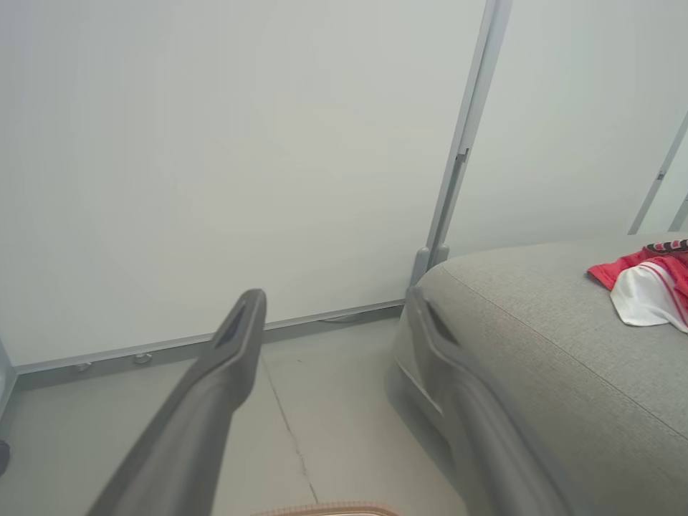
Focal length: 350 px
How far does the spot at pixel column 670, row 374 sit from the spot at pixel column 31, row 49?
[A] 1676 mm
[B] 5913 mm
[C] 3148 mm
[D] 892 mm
D
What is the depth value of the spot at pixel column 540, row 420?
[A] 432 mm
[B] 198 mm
A
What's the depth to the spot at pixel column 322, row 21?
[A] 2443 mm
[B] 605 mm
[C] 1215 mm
B
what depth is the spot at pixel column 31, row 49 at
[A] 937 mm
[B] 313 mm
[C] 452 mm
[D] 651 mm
C
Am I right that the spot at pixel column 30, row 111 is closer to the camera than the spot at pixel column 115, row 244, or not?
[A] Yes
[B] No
A
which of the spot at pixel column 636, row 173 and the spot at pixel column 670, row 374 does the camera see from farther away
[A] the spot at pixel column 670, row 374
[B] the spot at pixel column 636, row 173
B
